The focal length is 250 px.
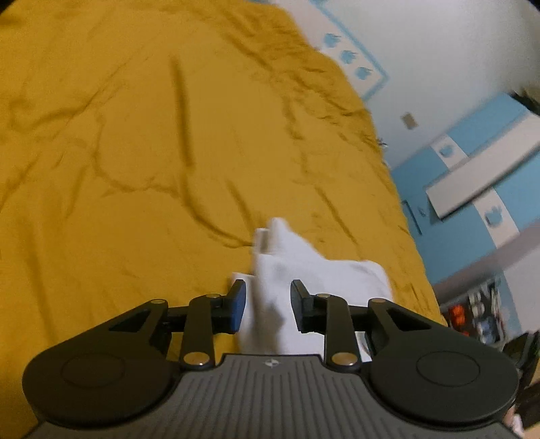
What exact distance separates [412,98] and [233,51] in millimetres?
1652

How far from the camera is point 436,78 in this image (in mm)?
1408

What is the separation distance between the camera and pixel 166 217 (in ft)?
0.612

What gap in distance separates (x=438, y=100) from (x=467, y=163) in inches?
22.99

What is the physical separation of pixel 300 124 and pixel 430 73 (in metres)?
1.736

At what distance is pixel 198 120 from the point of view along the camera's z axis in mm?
291

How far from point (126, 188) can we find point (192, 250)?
7.4 cm

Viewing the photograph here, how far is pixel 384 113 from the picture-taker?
171.0 centimetres

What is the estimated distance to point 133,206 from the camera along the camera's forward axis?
6.61 inches

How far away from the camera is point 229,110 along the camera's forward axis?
36.7 cm

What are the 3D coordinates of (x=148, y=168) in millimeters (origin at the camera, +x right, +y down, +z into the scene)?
(-108, -51, 199)

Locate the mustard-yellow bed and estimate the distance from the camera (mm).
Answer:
[135, 152], 198 mm

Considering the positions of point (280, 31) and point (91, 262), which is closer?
point (91, 262)

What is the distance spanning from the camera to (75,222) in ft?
0.422

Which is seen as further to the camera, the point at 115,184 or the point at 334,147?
the point at 334,147

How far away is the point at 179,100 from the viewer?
11.22 inches

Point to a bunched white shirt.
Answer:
[297, 267]

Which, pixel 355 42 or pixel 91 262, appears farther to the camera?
pixel 355 42

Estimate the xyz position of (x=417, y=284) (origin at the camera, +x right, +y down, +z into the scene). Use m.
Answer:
(0.371, 0.145, 0.543)
